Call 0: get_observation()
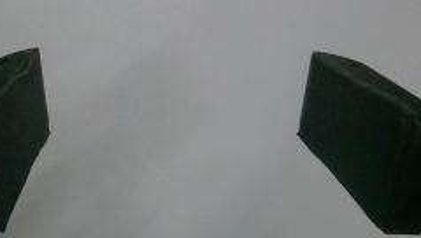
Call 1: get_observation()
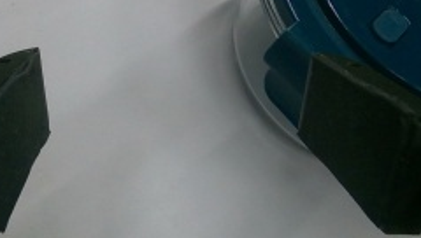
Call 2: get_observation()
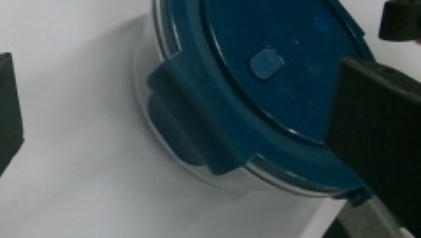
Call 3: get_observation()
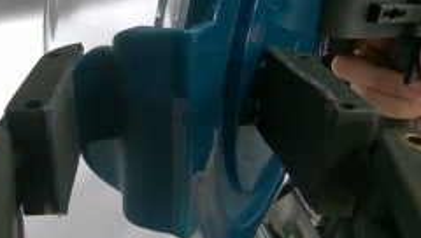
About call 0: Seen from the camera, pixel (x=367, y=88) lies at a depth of 9.1 centimeters.
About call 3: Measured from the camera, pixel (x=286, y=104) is 10.4 centimeters away.
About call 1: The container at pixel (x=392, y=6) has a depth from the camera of 17.4 centimeters.
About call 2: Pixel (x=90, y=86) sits 19.7 centimeters from the camera.
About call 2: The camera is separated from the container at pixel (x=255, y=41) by 18.0 centimeters.
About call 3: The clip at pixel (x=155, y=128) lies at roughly 9.4 centimeters from the camera.
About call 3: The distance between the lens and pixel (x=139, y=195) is 10.1 centimeters.
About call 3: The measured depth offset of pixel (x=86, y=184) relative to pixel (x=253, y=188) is 9.5 centimeters.
